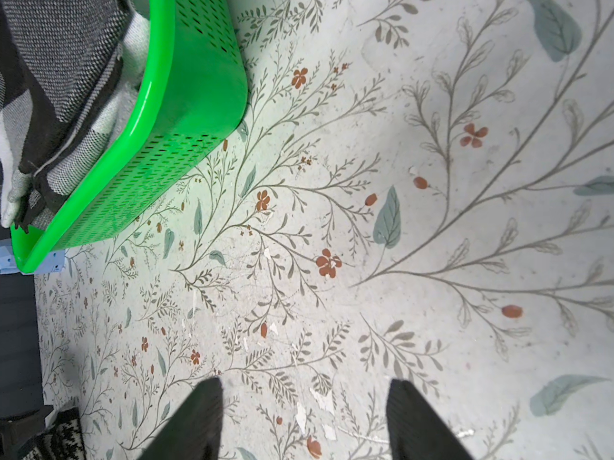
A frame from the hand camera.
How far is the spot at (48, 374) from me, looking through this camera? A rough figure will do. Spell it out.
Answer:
sixty-three centimetres
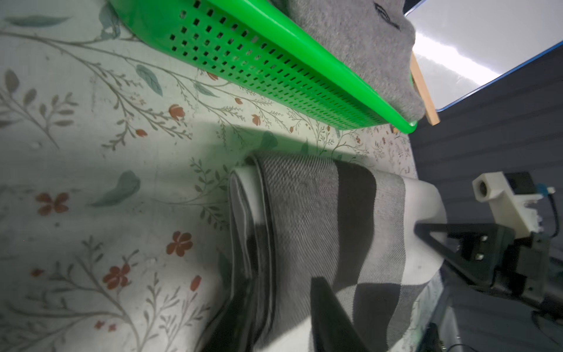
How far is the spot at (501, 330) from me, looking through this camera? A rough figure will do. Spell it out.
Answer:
fifty centimetres
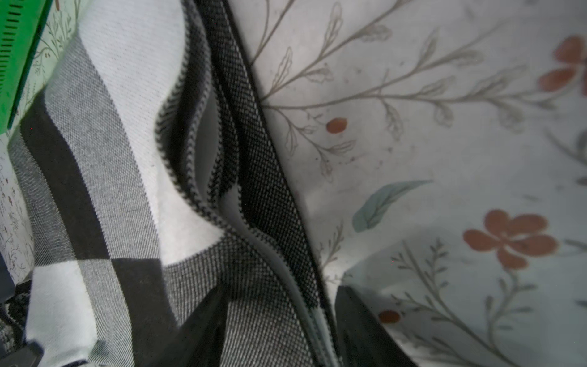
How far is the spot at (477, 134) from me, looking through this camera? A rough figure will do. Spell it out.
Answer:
seven centimetres
